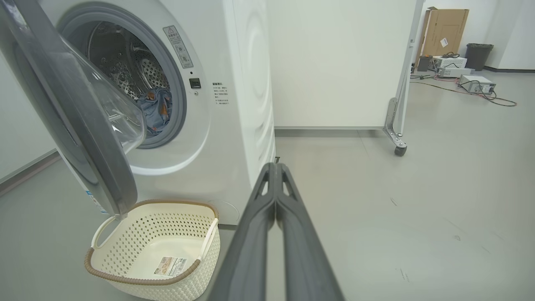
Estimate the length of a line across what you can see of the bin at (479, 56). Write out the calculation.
Actual size ~ 23.9 cm
Edge pixels: (465, 55), (487, 58)
Size in pixels = sqrt((487 - 465)**2 + (58 - 55)**2) = 22 px
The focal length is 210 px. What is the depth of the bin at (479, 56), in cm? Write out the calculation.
Distance = focal length * actual size / size in pixels = 210 * 23.9 / 22 = 228.1 cm
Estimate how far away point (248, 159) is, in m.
0.510
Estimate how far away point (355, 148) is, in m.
1.039
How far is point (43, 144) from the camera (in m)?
1.067
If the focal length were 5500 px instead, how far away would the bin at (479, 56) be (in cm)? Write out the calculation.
Distance = focal length * actual size / size in pixels = 5500 * 23.9 / 22 = 5975.0 cm
